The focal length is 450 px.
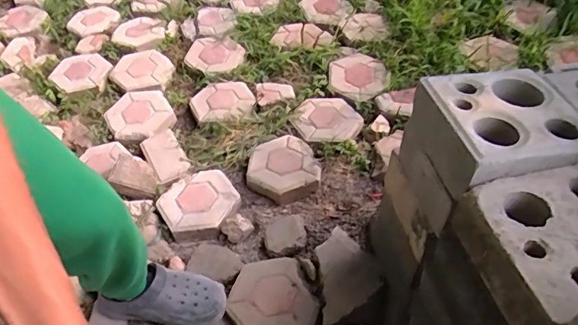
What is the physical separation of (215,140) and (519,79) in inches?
33.62

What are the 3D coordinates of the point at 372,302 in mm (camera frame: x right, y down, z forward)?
(183, 308, 988)

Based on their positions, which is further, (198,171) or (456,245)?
(198,171)

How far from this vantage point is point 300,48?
1.575 m

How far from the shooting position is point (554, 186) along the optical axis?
0.583 metres

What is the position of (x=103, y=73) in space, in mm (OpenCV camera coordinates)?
(-641, -308, 1554)

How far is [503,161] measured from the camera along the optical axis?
58.4 centimetres

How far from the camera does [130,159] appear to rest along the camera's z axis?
4.118 feet

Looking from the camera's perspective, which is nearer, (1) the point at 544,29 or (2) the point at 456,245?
(2) the point at 456,245

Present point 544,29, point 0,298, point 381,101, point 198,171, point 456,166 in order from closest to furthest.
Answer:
point 0,298, point 456,166, point 198,171, point 381,101, point 544,29

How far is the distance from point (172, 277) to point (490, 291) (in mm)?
644

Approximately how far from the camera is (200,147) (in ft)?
4.376

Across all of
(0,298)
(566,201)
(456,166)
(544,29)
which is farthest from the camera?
(544,29)

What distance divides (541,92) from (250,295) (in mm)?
691

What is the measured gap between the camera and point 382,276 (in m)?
0.992

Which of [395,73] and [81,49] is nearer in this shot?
[395,73]

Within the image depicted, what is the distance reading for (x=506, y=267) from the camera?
52.8 cm

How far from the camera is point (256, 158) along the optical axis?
125.2 cm

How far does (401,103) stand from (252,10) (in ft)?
2.277

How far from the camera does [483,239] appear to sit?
0.561 m

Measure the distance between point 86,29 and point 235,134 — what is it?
824 mm

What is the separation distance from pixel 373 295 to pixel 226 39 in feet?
3.411

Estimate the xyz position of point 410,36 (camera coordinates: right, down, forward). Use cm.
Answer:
(41.3, -42.8, 153.4)
